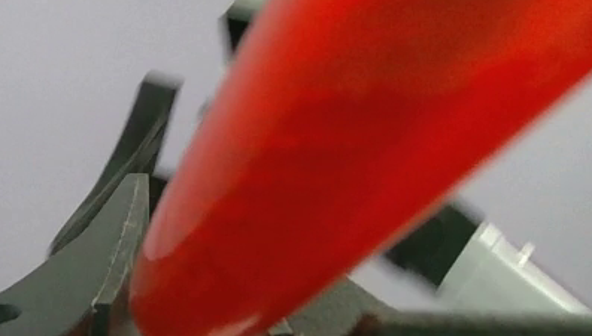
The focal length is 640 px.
<question>What's the z-distance of point [55, 145] from the camera? Give it in centimetres. No need to be exact. Leave out the unit.</question>
<answer>85</answer>
<question>What's the z-distance of point [293, 236] from the camera? Give it in centimetres. No need to be exact. Leave out the unit.</question>
<answer>7</answer>
<question>What's the z-distance of point [477, 287] from the camera? Give it in centimetres. No need to be exact. Leave out the unit.</question>
<answer>44</answer>
